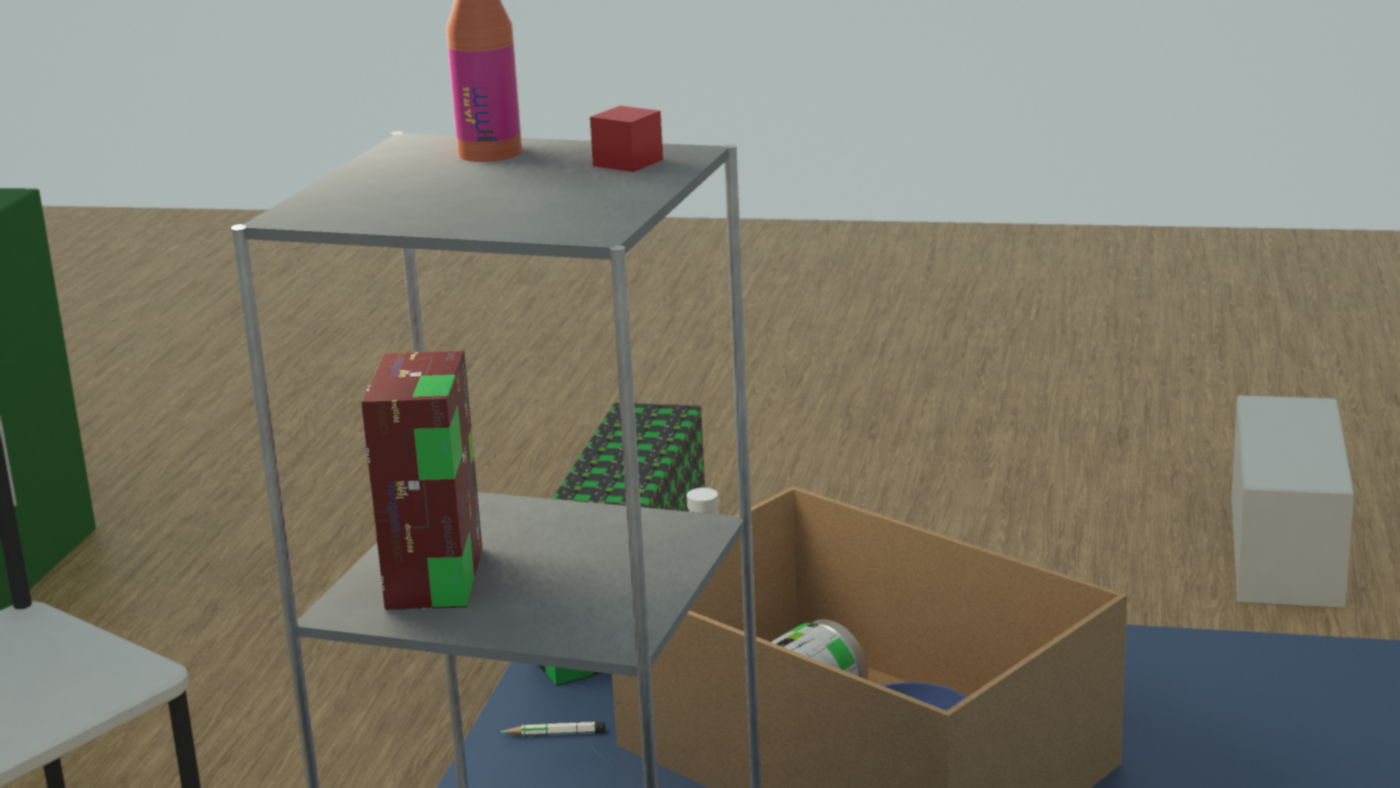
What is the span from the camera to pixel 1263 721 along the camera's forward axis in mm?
1937

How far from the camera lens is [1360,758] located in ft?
6.140

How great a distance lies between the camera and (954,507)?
14.934ft

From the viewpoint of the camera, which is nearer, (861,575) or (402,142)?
(402,142)

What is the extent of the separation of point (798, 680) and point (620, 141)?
509 mm

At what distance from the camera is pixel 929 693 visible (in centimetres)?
193.9

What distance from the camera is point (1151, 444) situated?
4.820 metres

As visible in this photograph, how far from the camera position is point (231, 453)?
5.017 meters

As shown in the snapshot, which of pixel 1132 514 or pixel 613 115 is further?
pixel 1132 514

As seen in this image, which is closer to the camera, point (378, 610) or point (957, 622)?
point (378, 610)

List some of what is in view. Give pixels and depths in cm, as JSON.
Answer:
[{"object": "block", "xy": [626, 138], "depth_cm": 149.2}, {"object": "box", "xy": [423, 479], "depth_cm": 150.5}]

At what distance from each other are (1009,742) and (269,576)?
9.536 feet

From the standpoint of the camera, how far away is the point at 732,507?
4.604 m

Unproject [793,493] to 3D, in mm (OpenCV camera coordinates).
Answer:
(92, 98, 2056)

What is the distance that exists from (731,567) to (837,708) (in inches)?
12.13

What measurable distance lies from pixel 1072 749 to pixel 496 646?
58.0 centimetres

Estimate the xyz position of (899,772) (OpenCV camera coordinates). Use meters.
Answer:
(0.162, 0.307, 1.700)

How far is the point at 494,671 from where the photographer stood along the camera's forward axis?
156.19 inches
